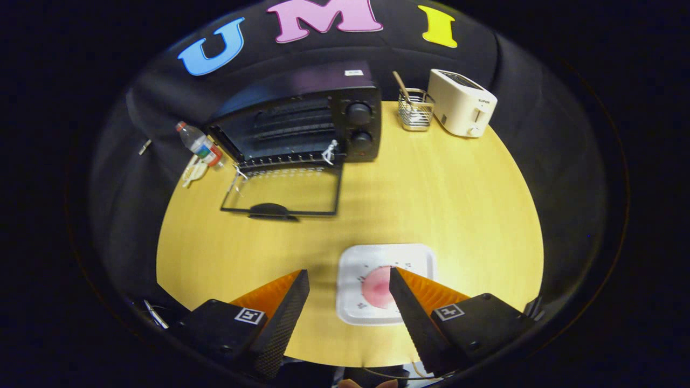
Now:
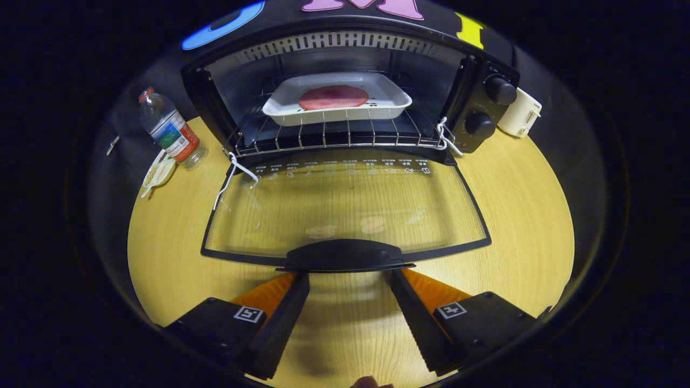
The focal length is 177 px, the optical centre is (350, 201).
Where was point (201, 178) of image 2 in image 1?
[224, 176]
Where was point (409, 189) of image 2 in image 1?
[322, 184]
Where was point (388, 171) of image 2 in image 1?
[313, 173]
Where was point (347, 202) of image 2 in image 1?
[288, 190]
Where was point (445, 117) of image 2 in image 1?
[334, 140]
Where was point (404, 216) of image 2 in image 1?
[313, 198]
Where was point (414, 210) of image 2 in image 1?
[320, 195]
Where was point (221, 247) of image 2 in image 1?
[230, 211]
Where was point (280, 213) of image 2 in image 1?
[259, 194]
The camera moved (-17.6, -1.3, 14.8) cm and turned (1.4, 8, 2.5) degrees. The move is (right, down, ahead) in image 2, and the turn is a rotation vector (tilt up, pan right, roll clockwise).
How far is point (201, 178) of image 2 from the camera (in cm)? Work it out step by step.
Same point in image 1: (224, 176)
Lens distortion: too large to triangulate
Depth by eye: about 20.2 cm
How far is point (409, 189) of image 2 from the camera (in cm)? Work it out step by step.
Same point in image 1: (322, 184)
Lens distortion: small
Without the rotation = (322, 184) rotated by (-1.4, -8, -2.5) degrees = (295, 190)
Shift in x = 295 - 409 = -114 px
Pixels from centre = 295 - 350 = -55 px
Depth = (focal length * move right - pixels from centre * move ahead) / shift = (177 * (-17.6) - (-55) * 14.8) / (-114) = (-3115.2 - (-814)) / (-114) = -2301.2 / (-114) = 20.2 cm
